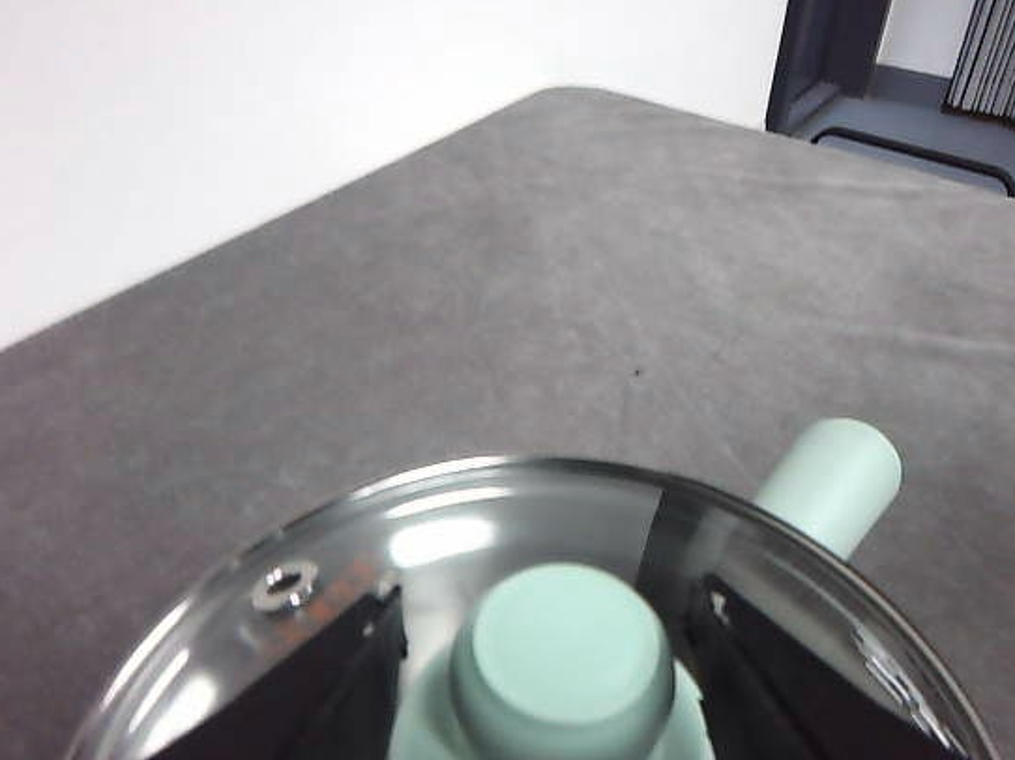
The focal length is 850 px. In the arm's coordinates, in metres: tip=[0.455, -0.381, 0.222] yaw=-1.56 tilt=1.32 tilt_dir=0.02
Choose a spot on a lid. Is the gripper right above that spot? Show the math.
Lid: at (444, 530)
Going straight down, the gripper lands at: (554, 605)
Error right in the picture: about -0.025 m
Error up in the picture: about 0.056 m
Picture right, in the arm's axes = (cos(yaw), sin(yaw)) = (cos(-1.56), sin(-1.56)) = (0.011, -1.000)
Picture up, in the arm's axes = (-sin(yaw), cos(yaw)) = (1.000, 0.011)
Move = error right * picture right + error up * picture up = -0.025 * (0.011, -1.000) + 0.056 * (1.000, 0.011) = (0.056, 0.026) m
Goal = tip + move = (0.455, -0.381) + (0.056, 0.026) = (0.511, -0.355) m
Length of the move = sqrt(0.056^2 + 0.026^2) = 0.062 m
Lined up (within 0.02 m)? 0.062 >= 0.02, so no
